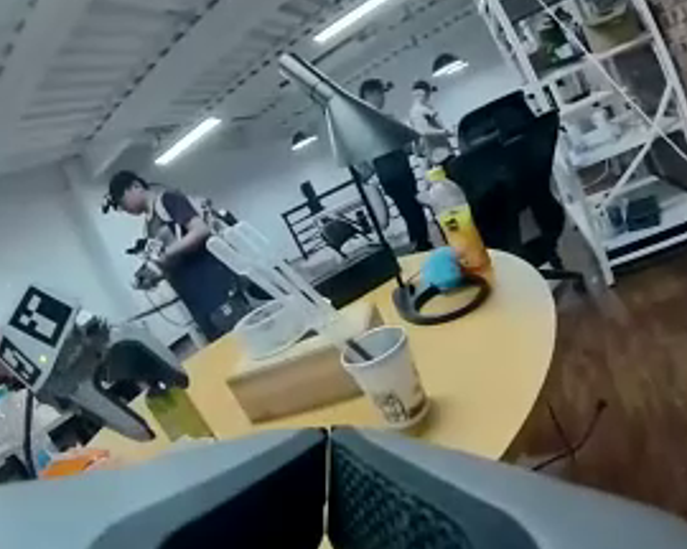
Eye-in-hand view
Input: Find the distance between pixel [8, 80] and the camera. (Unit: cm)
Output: It's 213 centimeters away.
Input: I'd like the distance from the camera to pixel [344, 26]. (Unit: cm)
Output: It's 350 centimeters away.
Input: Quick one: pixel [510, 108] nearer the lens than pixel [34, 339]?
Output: no
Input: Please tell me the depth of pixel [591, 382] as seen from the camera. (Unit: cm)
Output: About 124 centimeters from the camera.
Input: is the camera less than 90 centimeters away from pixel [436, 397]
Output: yes
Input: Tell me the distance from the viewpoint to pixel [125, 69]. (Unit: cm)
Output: Estimated at 324 centimeters.
